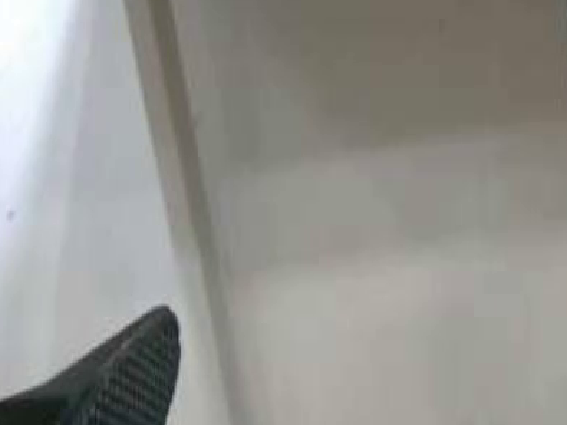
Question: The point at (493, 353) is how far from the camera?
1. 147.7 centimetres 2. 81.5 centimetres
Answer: 2.

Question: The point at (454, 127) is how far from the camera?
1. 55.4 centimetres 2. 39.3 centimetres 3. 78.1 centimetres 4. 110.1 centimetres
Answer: 3.

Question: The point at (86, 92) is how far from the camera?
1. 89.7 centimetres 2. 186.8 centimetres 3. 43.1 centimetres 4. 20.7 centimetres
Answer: 1.

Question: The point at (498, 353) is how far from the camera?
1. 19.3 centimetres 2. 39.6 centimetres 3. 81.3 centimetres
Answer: 3.

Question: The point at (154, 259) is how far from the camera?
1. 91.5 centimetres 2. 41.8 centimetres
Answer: 1.

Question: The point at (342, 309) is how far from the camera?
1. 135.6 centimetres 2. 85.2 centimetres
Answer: 2.

